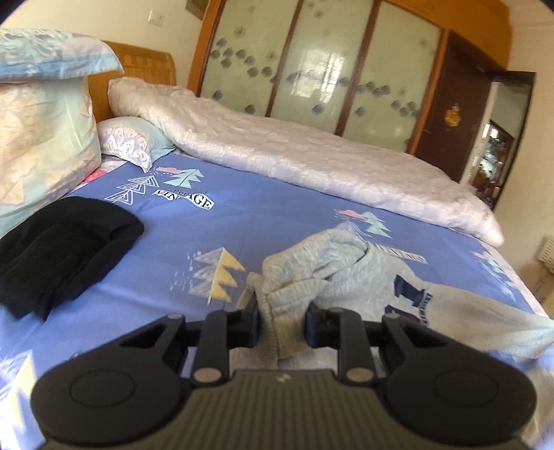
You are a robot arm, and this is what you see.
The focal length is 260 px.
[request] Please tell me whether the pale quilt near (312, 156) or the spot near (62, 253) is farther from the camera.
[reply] the pale quilt
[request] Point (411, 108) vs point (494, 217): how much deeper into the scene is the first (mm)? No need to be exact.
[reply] 939 millimetres
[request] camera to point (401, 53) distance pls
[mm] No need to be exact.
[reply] 1633 millimetres
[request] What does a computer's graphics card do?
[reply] It processes and produces the images shown on the screen.
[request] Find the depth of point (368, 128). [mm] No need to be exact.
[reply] 2017 millimetres
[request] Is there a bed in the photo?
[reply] Yes, there is a bed in the photo.
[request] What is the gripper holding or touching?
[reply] A pale, bunched-up cloth
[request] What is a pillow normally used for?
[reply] Resting your head on
